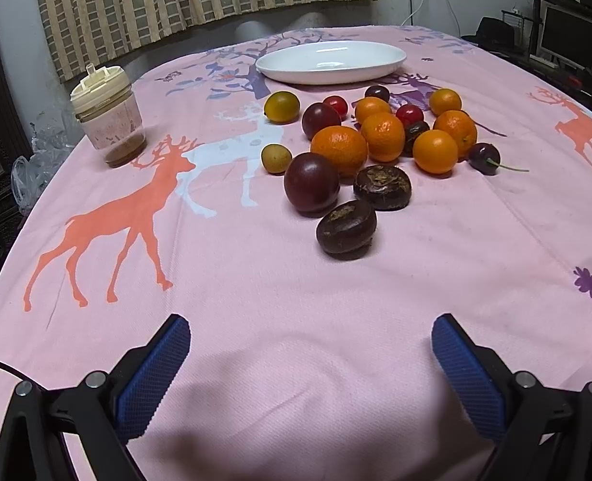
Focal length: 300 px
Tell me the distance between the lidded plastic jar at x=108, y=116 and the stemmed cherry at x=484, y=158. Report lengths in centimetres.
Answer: Approx. 39.4 cm
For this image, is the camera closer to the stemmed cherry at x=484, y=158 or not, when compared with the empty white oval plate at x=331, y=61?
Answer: Yes
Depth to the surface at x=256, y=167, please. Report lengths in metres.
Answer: Approx. 0.264 m
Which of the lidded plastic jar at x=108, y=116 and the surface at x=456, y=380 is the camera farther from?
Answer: The lidded plastic jar at x=108, y=116
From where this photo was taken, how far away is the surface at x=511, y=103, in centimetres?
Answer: Approx. 31.4 cm
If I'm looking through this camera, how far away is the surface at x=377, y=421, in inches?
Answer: Approx. 4.2 in
